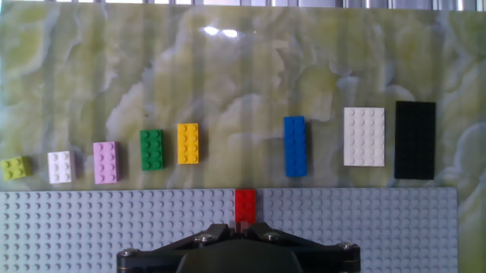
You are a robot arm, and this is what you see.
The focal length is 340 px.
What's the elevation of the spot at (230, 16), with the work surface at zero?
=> approx. 0.0 cm
